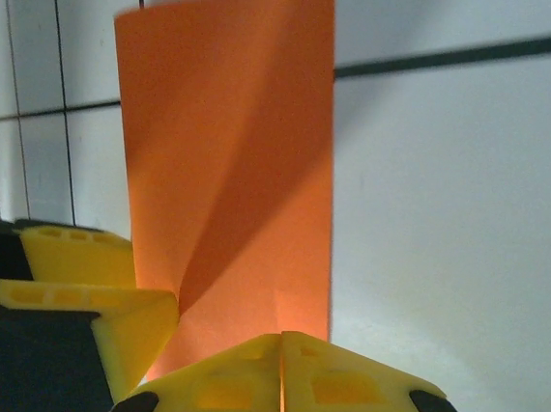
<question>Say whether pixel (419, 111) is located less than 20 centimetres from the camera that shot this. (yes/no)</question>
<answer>yes</answer>
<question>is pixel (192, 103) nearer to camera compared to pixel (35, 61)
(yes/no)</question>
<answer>yes</answer>
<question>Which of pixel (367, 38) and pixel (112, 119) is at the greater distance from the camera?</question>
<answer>pixel (112, 119)</answer>
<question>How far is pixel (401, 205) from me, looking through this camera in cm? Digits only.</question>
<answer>9.9</answer>
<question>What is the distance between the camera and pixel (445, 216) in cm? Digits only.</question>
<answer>9.2</answer>
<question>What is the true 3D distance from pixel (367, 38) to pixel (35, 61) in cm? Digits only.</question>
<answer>26.1</answer>
